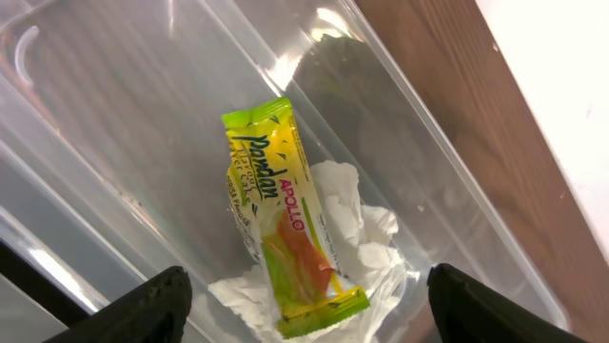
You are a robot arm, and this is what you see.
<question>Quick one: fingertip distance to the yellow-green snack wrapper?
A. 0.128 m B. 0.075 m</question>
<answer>B. 0.075 m</answer>
